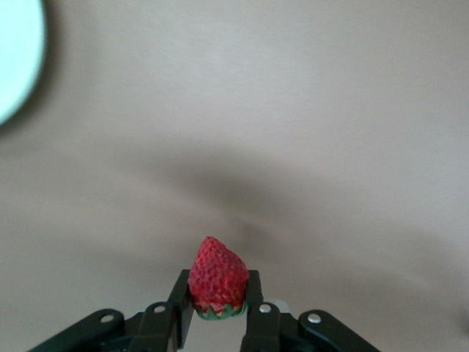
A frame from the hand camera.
estimated width of the strawberry = 3 cm
